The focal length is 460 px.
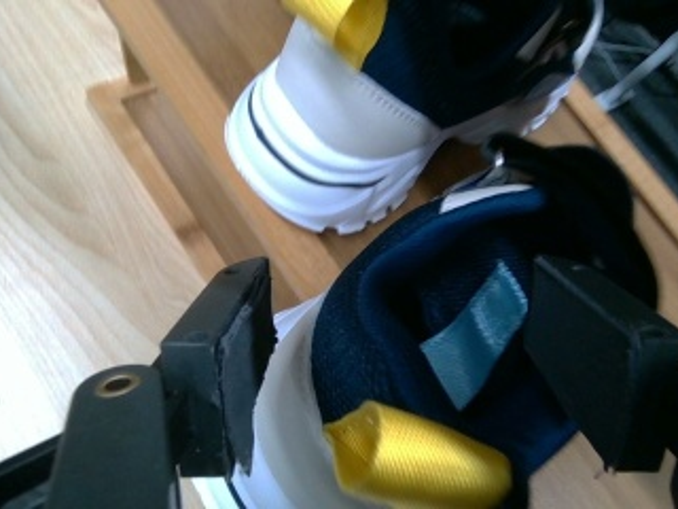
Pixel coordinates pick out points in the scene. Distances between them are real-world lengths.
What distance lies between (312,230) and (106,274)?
229 millimetres

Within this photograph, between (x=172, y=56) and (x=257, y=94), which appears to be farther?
(x=172, y=56)

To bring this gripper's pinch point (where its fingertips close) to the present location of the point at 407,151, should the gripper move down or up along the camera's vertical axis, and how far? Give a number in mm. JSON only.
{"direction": "up", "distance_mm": 47}

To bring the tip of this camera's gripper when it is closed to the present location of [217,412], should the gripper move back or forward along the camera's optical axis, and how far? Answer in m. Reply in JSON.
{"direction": "back", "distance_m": 0.042}

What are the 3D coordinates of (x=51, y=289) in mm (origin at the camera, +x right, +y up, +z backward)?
(-209, -25, -344)

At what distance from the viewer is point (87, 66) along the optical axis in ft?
1.36

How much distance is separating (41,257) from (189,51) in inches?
8.72

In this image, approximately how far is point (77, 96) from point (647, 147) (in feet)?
5.85

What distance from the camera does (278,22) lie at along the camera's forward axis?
0.24 meters

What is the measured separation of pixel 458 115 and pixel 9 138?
367 millimetres

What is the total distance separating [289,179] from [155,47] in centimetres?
10.0

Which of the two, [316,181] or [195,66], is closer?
[316,181]

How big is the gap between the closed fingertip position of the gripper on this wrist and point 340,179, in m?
0.08

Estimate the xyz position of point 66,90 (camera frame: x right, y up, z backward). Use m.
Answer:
(-0.231, 0.140, -0.401)

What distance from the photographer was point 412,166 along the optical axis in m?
0.20

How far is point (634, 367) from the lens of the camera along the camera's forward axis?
0.216 ft

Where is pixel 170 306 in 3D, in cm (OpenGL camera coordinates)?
(-12.9, -4.0, -36.1)

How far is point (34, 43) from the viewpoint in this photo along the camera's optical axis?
16.07 inches

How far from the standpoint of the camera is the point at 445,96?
161 millimetres

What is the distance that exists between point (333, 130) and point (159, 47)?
4.26 inches

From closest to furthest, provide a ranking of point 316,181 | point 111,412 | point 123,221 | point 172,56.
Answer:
1. point 111,412
2. point 316,181
3. point 172,56
4. point 123,221

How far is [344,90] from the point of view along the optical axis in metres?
0.15

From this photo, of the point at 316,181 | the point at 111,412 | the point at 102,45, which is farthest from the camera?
the point at 102,45

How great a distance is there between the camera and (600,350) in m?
0.07

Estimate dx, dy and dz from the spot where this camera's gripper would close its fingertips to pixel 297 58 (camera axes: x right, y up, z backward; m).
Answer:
(-0.029, 0.074, -0.048)

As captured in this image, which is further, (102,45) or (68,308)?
(102,45)

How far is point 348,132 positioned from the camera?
0.541ft
